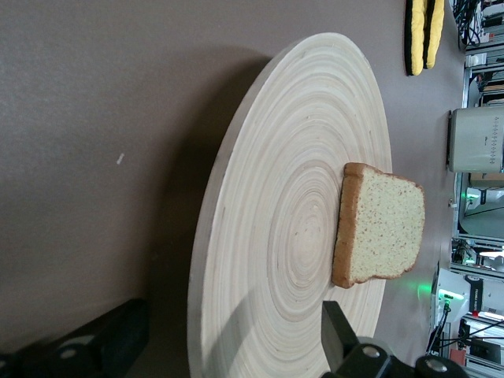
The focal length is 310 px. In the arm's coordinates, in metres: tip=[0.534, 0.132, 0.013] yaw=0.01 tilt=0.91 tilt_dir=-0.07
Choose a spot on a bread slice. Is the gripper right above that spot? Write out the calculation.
Bread slice: pixel (382, 206)
Going straight down, the gripper lands at: (235, 307)
Gap right in the picture ≈ 0.198 m
Gap up in the picture ≈ 0.025 m
Picture right, in the arm's axes = (cos(yaw), sin(yaw)) = (cos(0.01), sin(0.01)) = (1.000, 0.010)
Picture up, in the arm's axes = (-sin(yaw), cos(yaw)) = (-0.010, 1.000)
Move = gap right × picture right + gap up × picture up = 0.198 × (1.000, 0.010) + 0.025 × (-0.010, 1.000) = (0.198, 0.027) m
Target = tip + move = (0.534, 0.132) + (0.198, 0.027) = (0.732, 0.159) m
Length of the move = √(0.198² + 0.027²) = 0.200 m
Lined up (within 0.02 m)? 0.200 ≥ 0.02, so no
